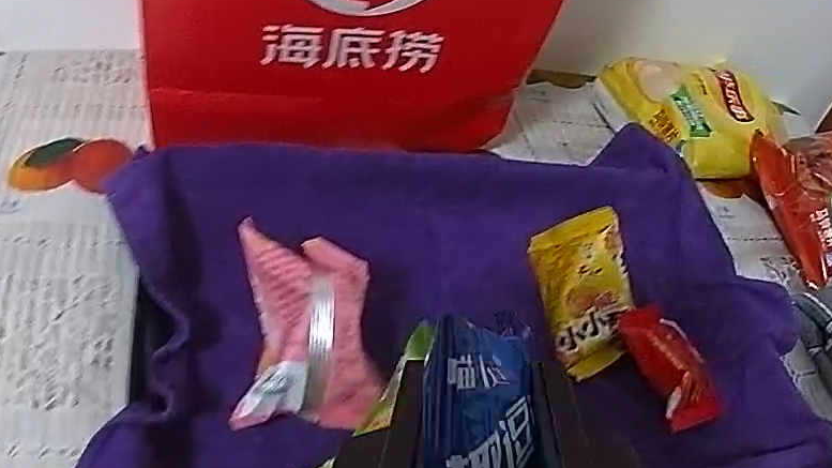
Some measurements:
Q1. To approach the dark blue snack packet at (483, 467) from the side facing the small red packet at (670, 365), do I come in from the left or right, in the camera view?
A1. right

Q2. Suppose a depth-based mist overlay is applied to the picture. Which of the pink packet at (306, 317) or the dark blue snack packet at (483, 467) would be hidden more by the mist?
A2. the pink packet

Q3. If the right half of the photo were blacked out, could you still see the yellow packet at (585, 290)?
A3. no

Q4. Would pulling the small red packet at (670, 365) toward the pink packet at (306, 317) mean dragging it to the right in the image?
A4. no

